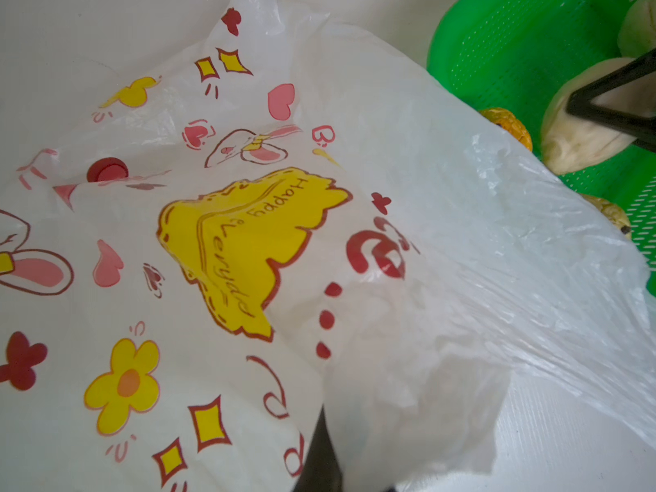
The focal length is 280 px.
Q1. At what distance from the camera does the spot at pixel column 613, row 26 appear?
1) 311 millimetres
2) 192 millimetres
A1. 1

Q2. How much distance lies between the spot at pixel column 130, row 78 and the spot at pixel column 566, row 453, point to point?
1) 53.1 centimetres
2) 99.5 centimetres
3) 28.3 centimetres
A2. 1

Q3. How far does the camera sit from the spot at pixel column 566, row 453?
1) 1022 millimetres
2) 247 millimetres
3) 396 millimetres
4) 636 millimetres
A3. 2

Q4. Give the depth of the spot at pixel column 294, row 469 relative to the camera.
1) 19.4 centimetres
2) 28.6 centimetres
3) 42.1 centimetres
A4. 1

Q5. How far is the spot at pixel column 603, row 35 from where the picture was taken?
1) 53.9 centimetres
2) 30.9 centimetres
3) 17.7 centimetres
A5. 2

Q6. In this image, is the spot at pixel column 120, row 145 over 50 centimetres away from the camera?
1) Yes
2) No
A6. 2

